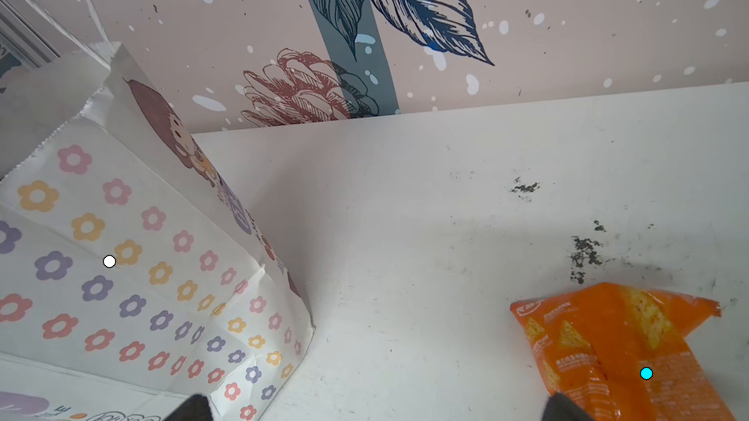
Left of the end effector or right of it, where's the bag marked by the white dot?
Left
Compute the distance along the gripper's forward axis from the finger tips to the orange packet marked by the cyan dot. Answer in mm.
Approx. 79 millimeters
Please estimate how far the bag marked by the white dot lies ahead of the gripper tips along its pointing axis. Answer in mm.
Approx. 91 millimeters
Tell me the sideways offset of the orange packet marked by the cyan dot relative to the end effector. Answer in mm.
Right by 167 millimeters
